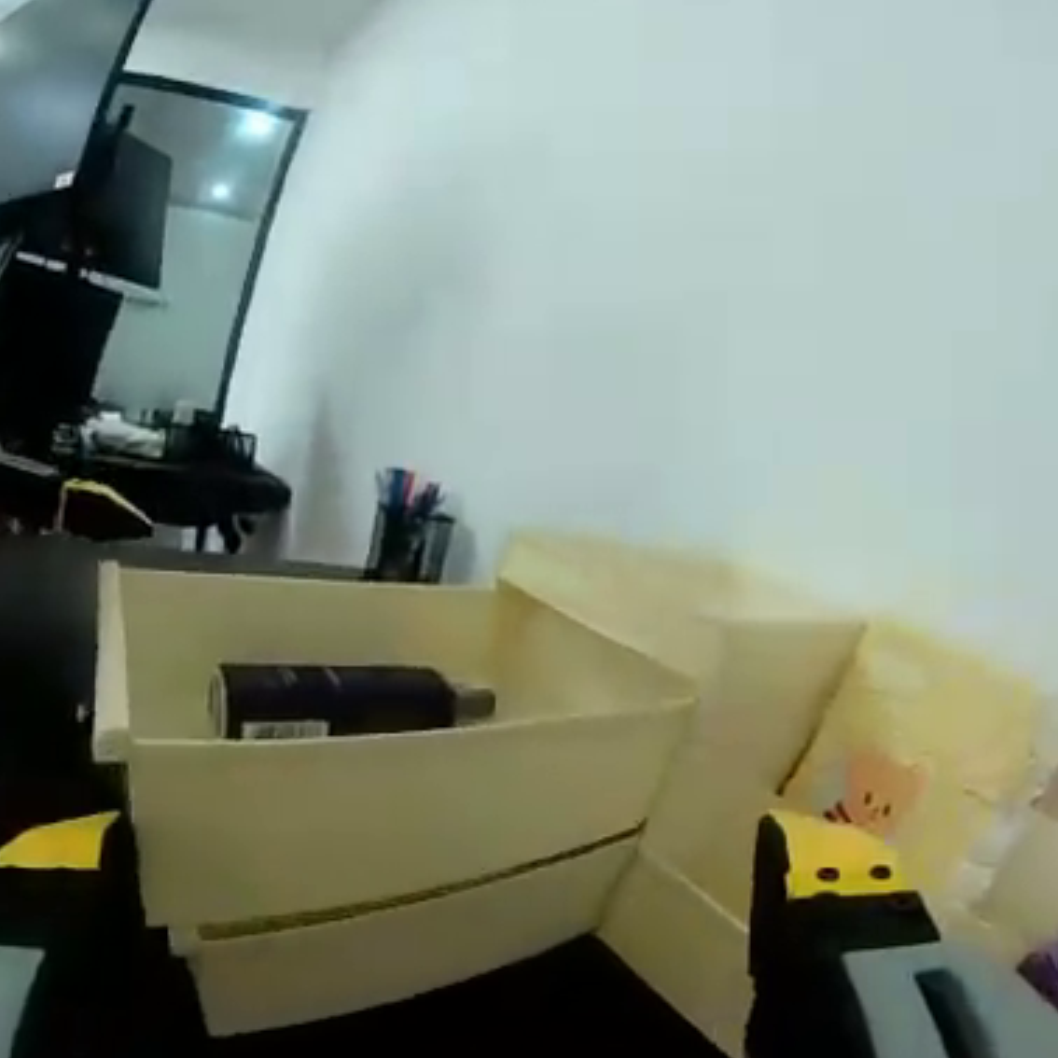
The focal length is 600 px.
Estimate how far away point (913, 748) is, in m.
0.199
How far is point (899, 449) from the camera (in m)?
0.293
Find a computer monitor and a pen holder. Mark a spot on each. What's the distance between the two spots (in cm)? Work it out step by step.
Computer monitor: at (46, 121), depth ≈ 39.5 cm
Pen holder: at (412, 541), depth ≈ 66.9 cm
Gap across the image ≈ 60.0 cm
Depth gap = 66.9 − 39.5 = 27.4 cm
Total distance = √(gap across the image² + depth gap²) = √(60.0² + 27.4²) = 66.0 cm
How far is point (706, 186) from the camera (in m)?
0.424
